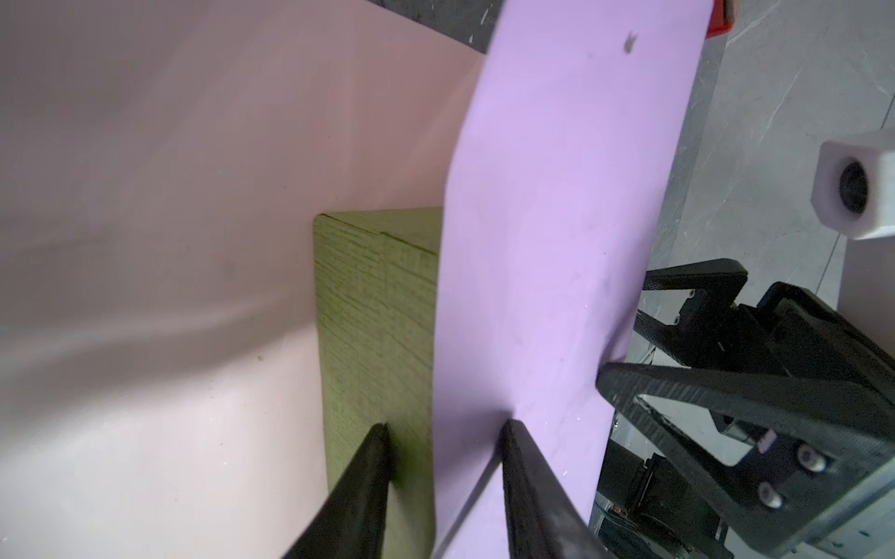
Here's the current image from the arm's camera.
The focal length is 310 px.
How far ahead of the fingertips is the olive-green cuboid box at (374, 249), measured along the gripper's pointing direction? Give it in centimetres. Roughly is fine. Leave out the unit.
1
Distance from the end of the fingers to the paper at (564, 154), please. Give it in centimetres. Roughly is fine. Leave out the unit.
8
how do i move the hand so it points straight at the olive-green cuboid box at (374, 249), left/right and up/down
Give it in centimetres. Roughly is fine.
left: 2 / up: 6
